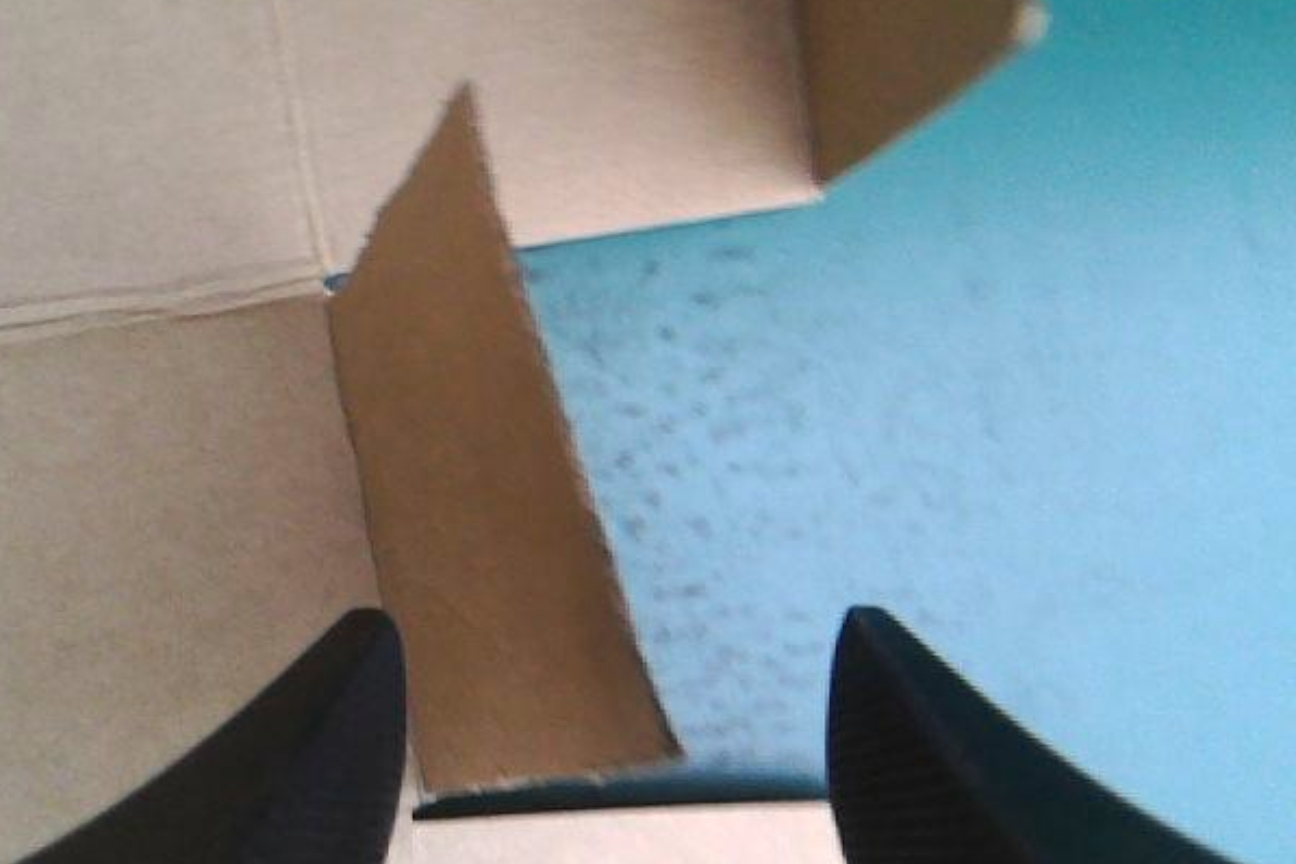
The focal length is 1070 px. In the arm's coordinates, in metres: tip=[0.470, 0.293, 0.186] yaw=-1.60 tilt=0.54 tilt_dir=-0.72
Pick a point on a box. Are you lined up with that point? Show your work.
Box: at (174, 443)
Spot straight below the gripper: (433, 584)
Offset right in the picture ≈ -0.047 m
Offset up in the picture ≈ 0.026 m
Picture right, in the arm's axes = (cos(yaw), sin(yaw)) = (cos(-1.60), sin(-1.60)) = (-0.029, -1.000)
Picture up, in the arm's axes = (-sin(yaw), cos(yaw)) = (1.000, -0.029)
Move = offset right × picture right + offset up × picture up = -0.047 × (-0.029, -1.000) + 0.026 × (1.000, -0.029) = (0.027, 0.046) m
Target = tip + move = (0.470, 0.293) + (0.027, 0.046) = (0.497, 0.339) m
Distance to move = √(0.027² + 0.046²) = 0.053 m
Lined up (within 0.02 m)? 0.053 ≥ 0.02, so no
